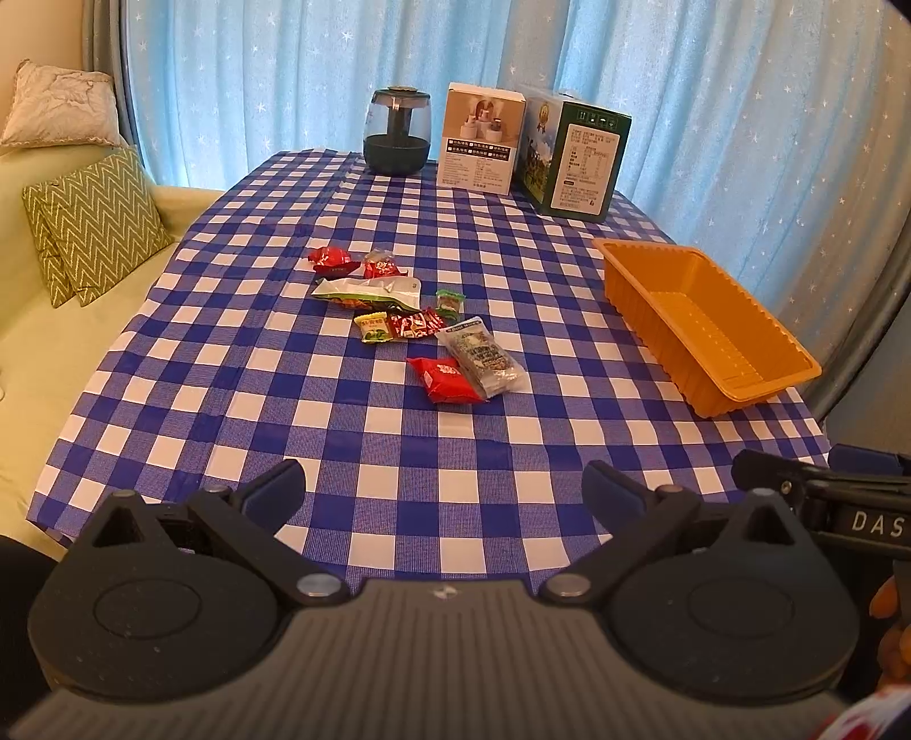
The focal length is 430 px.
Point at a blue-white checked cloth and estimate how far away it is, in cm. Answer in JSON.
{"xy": [232, 373], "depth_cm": 33.7}
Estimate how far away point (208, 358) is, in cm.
34.7
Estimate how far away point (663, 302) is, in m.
0.52
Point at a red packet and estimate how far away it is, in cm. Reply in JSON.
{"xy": [444, 381], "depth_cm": 33.1}
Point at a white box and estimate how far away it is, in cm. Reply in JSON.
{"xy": [482, 119], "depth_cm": 64.0}
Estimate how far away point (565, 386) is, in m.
0.38
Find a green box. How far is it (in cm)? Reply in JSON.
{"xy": [574, 142], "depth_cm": 59.0}
